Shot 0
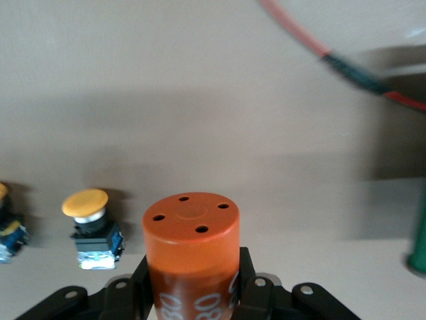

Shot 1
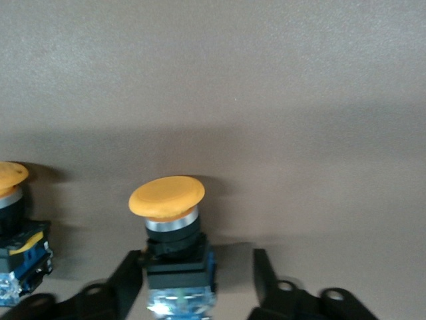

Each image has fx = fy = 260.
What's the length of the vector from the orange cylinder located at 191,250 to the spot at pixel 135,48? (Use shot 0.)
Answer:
About 17.0 cm, straight-line.
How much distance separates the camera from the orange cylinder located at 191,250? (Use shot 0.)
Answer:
It's about 10.6 cm away.
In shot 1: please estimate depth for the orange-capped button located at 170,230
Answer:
The camera is 12.5 cm from the orange-capped button located at 170,230.
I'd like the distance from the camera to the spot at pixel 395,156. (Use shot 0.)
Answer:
Close to 23.5 cm.
